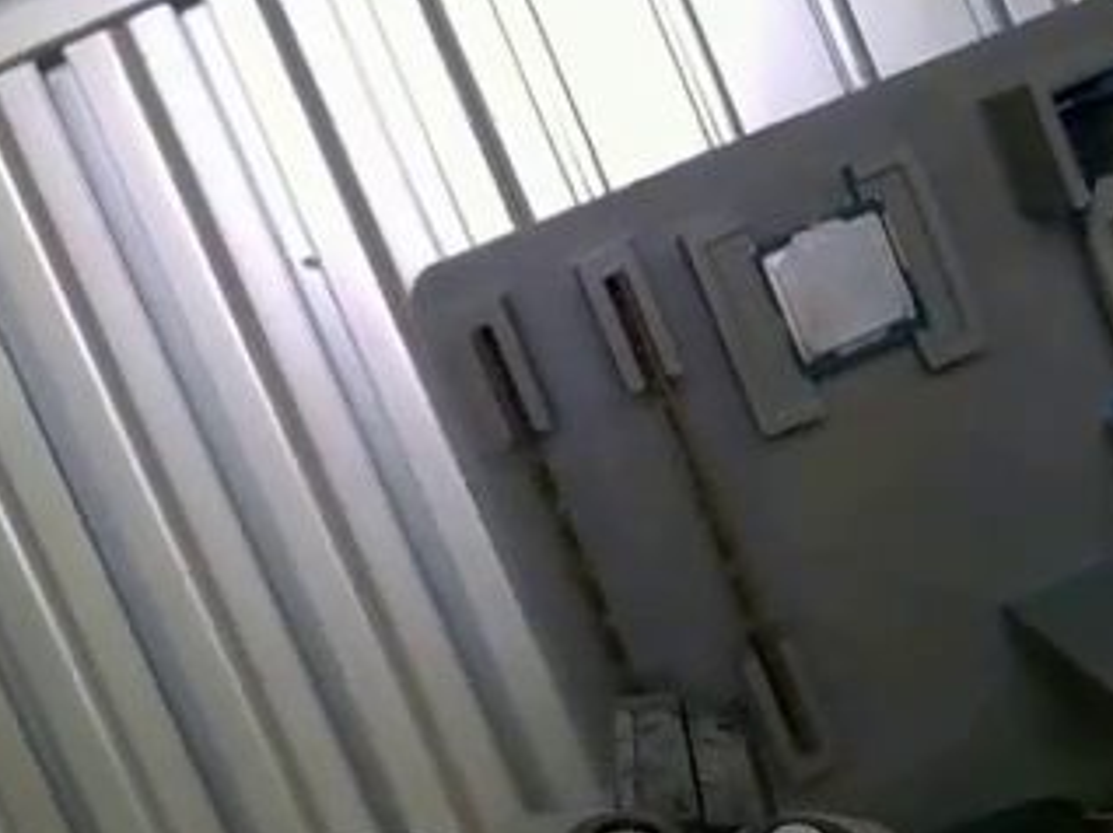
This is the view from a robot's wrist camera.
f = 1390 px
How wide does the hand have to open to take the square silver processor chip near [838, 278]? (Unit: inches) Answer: 1.3 in
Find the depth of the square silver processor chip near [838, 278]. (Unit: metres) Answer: 0.357 m
